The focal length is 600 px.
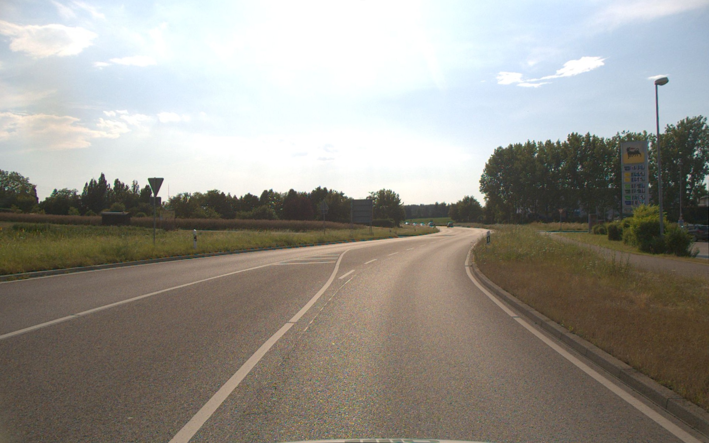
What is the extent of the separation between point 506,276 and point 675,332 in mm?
6637

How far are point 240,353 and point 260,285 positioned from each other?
7346 millimetres

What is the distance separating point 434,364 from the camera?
21.5 feet

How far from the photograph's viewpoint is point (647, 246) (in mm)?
28976

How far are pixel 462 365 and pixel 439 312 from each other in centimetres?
388

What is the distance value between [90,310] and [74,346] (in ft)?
10.2

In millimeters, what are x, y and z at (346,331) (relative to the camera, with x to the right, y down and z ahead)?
(-188, 1528, 8422)

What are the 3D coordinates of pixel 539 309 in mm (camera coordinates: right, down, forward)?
(3001, 1464, 9984)

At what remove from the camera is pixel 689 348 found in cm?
670

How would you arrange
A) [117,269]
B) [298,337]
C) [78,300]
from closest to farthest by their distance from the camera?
[298,337] < [78,300] < [117,269]

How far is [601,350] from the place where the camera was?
6.86 metres

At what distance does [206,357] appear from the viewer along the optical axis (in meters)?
6.59

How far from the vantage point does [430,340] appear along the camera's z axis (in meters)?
7.87

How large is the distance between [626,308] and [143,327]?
7.46 m

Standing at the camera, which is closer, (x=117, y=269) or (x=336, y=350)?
(x=336, y=350)

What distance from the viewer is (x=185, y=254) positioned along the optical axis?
24432mm

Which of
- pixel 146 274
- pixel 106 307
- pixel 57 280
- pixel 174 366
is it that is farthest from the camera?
pixel 146 274

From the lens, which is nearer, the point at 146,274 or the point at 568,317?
the point at 568,317

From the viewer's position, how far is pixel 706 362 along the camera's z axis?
5.60 metres

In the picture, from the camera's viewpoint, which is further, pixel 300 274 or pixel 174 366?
pixel 300 274

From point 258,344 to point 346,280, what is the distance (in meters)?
8.46

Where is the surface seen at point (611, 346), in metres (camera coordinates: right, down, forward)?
(2.91, 1.42, 6.91)

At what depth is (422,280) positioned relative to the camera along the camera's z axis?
15934 millimetres
